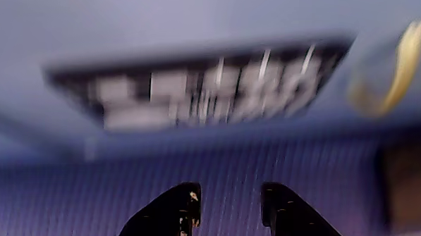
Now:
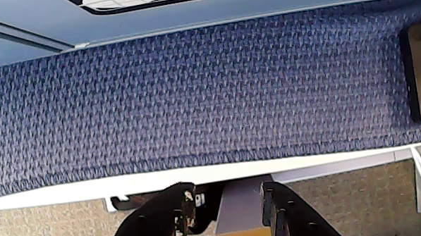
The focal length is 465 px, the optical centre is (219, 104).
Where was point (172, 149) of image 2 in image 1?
out of view
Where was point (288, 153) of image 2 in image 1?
out of view
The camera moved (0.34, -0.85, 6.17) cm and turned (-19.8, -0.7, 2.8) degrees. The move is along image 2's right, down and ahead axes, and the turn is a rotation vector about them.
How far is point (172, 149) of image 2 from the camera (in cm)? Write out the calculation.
Same point in image 1: out of view, so can't triangulate
Depth by eye: about 29.8 cm
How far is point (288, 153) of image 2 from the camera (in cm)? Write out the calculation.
Same point in image 1: out of view, so can't triangulate
Depth by eye: about 30.5 cm
